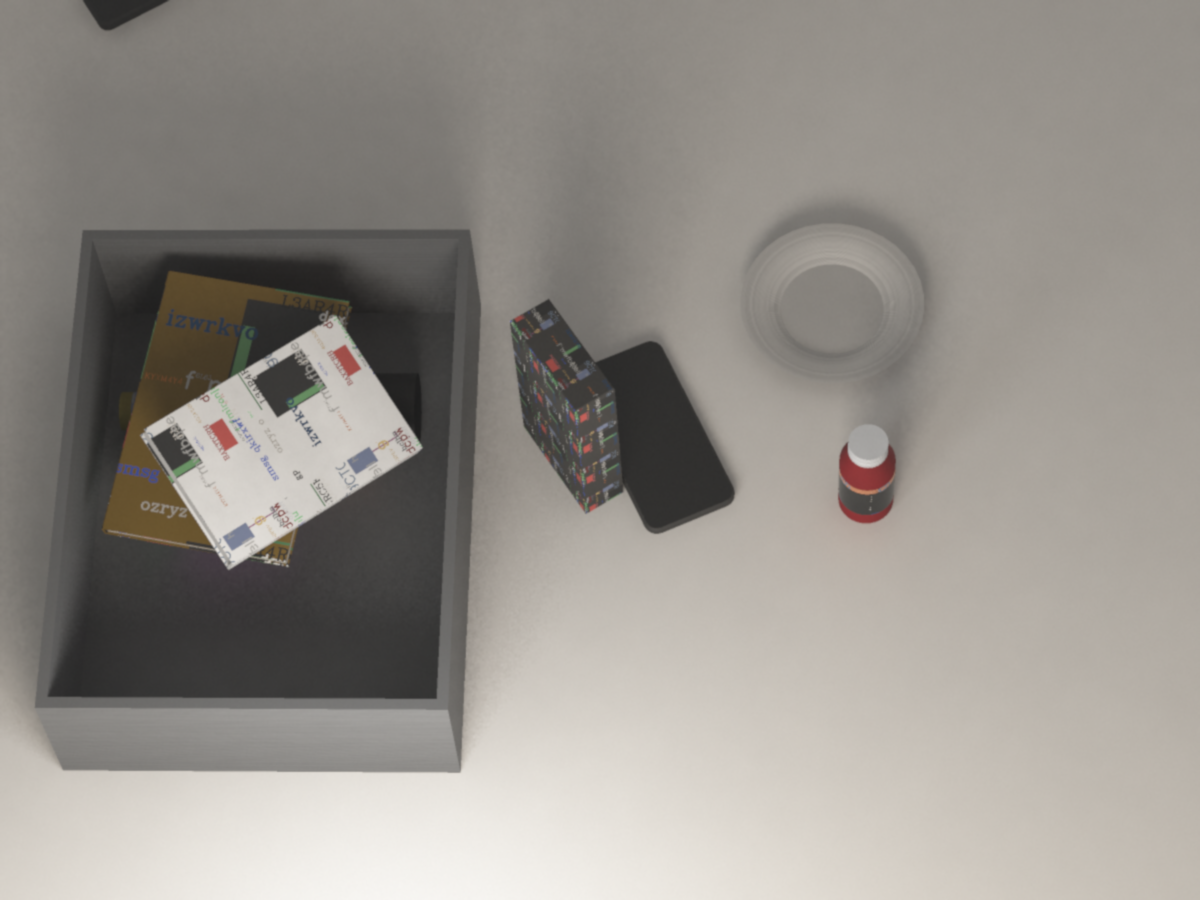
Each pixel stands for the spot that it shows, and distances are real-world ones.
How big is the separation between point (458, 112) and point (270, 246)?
254mm

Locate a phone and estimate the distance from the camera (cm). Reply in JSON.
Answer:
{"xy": [663, 442], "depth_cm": 291.1}

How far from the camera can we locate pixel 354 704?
2700mm

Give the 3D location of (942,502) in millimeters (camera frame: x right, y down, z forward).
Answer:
(264, 40, 2887)

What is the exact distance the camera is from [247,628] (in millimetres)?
2860

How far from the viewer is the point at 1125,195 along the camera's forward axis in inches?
118.25

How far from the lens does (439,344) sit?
2966 mm

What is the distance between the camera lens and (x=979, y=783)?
2.780 meters

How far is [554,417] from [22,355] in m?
0.460

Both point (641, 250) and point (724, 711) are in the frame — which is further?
point (641, 250)

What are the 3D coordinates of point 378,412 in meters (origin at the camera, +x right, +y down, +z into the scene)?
(-0.168, -0.028, 2.833)

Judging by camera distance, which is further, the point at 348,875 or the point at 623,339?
the point at 623,339

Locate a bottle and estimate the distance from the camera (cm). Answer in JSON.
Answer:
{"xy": [866, 475], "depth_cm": 281.6}

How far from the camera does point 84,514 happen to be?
285.6 centimetres

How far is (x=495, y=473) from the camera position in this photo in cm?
291.5

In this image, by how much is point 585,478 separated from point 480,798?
0.839ft

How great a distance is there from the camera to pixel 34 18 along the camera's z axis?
3127mm

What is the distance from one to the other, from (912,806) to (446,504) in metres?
0.411
